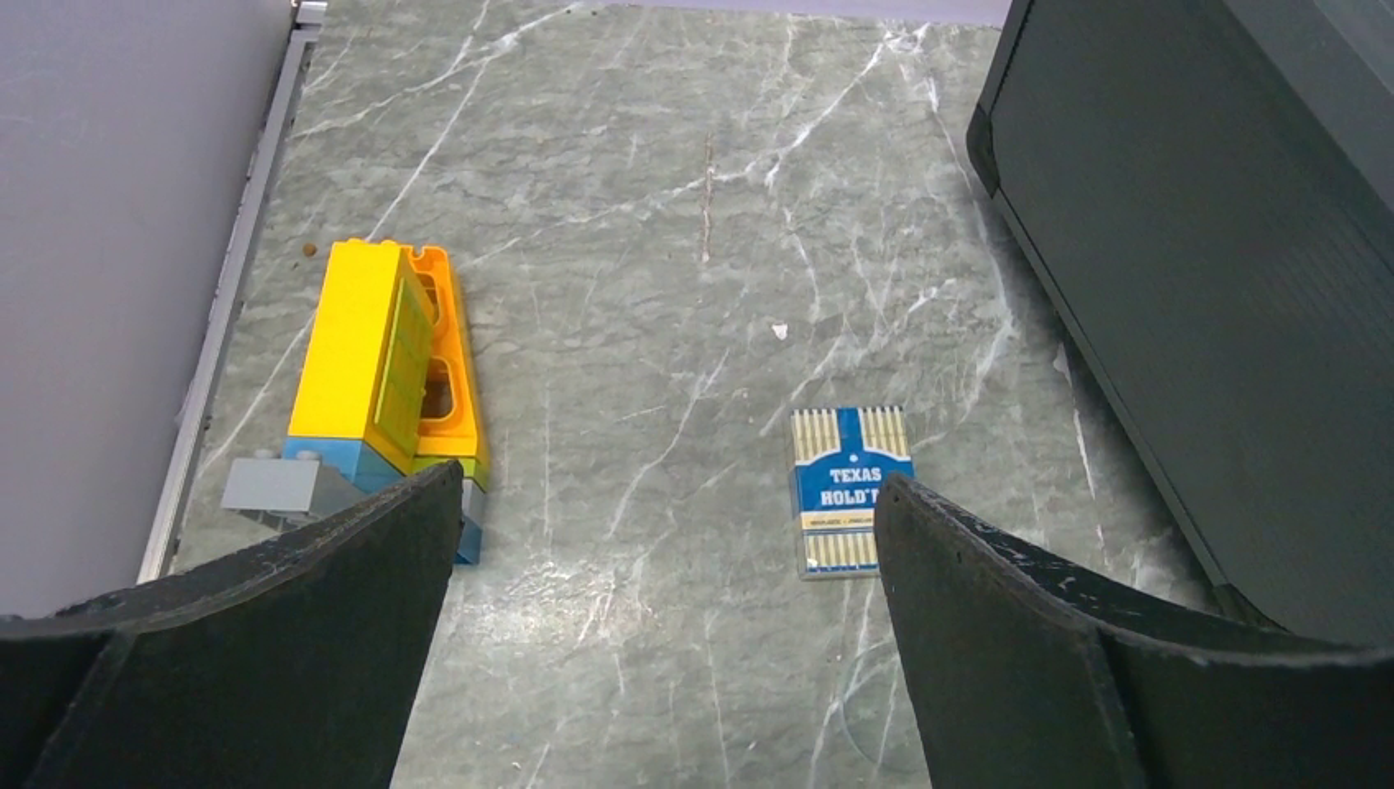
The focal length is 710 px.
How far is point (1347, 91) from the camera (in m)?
0.202
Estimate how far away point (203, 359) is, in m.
0.418
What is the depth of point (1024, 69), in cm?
34.3
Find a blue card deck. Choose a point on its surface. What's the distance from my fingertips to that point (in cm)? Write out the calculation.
Where the fingertips would meet: at (665, 482), depth ≈ 14.9 cm
Blue card deck: at (850, 490), depth ≈ 37.9 cm
Forward = object depth − fingertip depth = 37.9 − 14.9 = 23.0 cm
Right of the fingertips ≈ 8.9 cm
Down from the fingertips ≈ 3.1 cm
Total distance = √(forward² + right² + down²) = √(23.0² + 8.9² + 3.1²) = 24.9 cm
